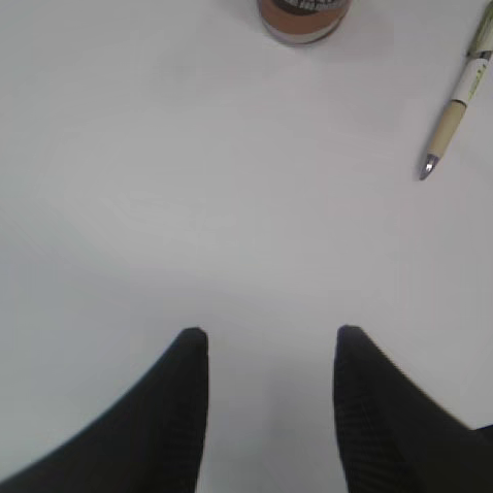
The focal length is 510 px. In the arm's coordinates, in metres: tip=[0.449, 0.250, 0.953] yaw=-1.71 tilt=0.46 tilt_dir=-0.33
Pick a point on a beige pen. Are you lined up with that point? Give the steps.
Beige pen: pixel (481, 40)
Going straight down, the gripper lands at: (237, 308)
Gap right in the image ≈ 0.156 m
Gap up in the image ≈ 0.174 m
Image right, in the arm's axes = (cos(yaw), sin(yaw)) = (cos(-1.71), sin(-1.71)) = (-0.139, -0.990)
Image up, in the arm's axes = (-sin(yaw), cos(yaw)) = (0.990, -0.139)
Move = gap right × image right + gap up × image up = 0.156 × (-0.139, -0.990) + 0.174 × (0.990, -0.139) = (0.151, -0.179) m
New position = tip + move = (0.449, 0.250) + (0.151, -0.179) = (0.600, 0.071) m
Distance to move = √(0.151² + (-0.179)²) = 0.234 m
Lined up (within 0.02 m)? 0.234 ≥ 0.02, so no
